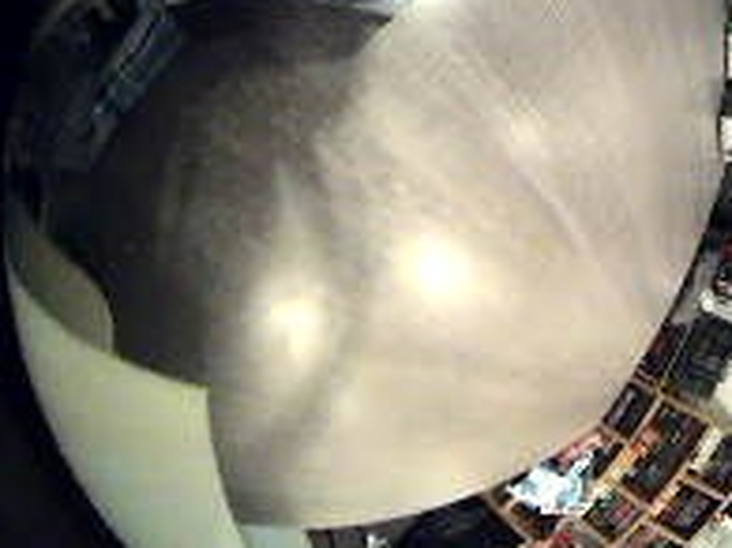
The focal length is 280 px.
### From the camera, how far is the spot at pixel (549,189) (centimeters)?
13.3 cm or so.

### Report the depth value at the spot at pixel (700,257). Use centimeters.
The camera is 106.6 cm from the spot at pixel (700,257).

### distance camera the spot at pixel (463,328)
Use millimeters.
It's 159 mm away.

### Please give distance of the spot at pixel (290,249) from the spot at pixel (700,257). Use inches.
Just about 100.2 in.

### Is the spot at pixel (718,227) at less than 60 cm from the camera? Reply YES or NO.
NO

